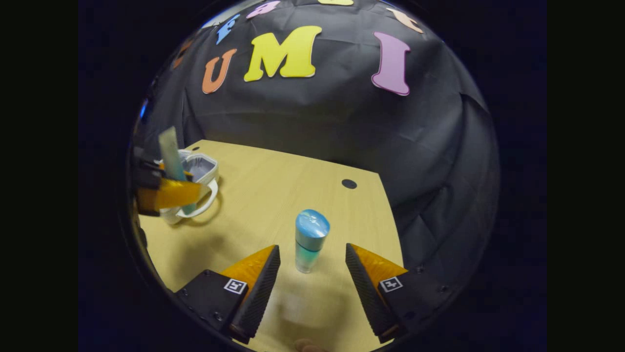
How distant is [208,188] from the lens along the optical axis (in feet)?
1.245

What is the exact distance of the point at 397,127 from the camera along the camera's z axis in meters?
0.507

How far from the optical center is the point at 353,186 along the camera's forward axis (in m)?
0.537

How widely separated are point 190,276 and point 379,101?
0.787 metres

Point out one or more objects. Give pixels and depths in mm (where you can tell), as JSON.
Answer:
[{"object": "tube", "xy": [172, 157]}, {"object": "wooden table", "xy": [273, 186], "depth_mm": 485}, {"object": "slim bottle", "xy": [311, 239]}, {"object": "suitcase", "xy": [197, 171], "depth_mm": 441}]

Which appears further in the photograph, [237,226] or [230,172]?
[230,172]

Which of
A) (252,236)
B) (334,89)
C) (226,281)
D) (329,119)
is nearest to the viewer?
(226,281)

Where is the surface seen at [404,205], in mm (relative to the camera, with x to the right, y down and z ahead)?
(507, 88, 739)

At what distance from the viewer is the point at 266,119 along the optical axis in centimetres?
61.5

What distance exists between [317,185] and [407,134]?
0.430 m

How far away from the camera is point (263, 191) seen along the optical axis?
1.502ft

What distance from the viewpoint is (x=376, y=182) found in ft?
1.908

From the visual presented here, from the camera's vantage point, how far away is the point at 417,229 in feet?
2.461

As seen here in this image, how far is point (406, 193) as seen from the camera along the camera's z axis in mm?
687

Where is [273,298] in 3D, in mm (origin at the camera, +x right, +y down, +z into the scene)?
(-61, 214, 212)

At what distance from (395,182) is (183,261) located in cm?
83.0

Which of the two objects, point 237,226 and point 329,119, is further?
point 329,119

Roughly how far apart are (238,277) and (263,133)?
705 millimetres
